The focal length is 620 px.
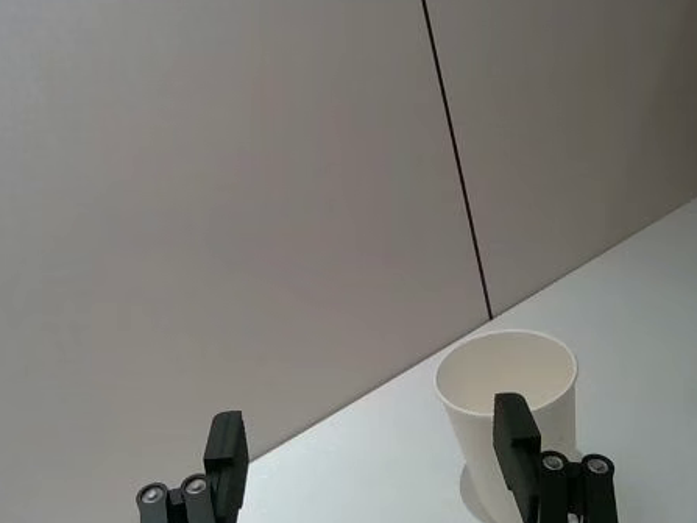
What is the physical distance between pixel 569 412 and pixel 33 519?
15.13 inches

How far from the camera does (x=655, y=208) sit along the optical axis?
74.7 centimetres

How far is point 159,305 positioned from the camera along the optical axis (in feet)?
1.533

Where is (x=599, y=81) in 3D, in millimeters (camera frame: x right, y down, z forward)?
(269, -192, 647)

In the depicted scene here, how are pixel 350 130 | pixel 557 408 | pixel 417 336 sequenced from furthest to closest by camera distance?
pixel 417 336 → pixel 350 130 → pixel 557 408

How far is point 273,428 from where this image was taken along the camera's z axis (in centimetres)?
54.4

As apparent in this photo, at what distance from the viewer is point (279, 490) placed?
49.4cm

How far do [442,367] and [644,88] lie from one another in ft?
1.541

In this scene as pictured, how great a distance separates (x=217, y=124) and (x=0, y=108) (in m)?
0.144

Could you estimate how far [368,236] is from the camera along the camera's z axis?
548 mm

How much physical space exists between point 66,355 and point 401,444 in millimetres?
268

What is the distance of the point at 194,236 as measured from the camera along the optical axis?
46.9cm

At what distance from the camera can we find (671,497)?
41.1 centimetres

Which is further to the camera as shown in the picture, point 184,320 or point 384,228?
point 384,228

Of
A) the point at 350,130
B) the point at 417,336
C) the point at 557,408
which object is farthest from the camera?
the point at 417,336

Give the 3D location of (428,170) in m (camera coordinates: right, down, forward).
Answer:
(0.073, -0.084, 0.564)

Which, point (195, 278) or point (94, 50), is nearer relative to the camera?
point (94, 50)

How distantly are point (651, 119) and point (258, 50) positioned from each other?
48.6cm

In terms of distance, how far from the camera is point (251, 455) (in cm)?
53.3

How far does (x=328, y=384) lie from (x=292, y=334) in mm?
64

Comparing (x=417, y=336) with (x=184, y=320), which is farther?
(x=417, y=336)

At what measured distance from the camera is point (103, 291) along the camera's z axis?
444mm

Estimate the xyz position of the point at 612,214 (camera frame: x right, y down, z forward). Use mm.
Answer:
(304, -54, 707)
